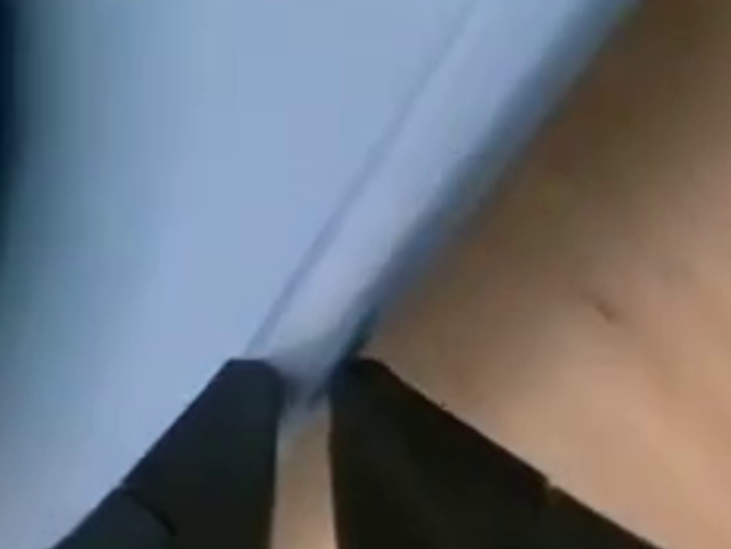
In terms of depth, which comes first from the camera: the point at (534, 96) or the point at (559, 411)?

The point at (534, 96) is closer.

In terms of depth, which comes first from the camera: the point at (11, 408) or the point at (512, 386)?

The point at (512, 386) is closer.

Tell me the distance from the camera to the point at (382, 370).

Depth: 10.3 centimetres.

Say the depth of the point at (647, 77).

About 10.2 centimetres.

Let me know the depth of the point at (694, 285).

It's 10.4 centimetres away.

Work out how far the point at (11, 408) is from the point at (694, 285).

I get 14.9 centimetres.

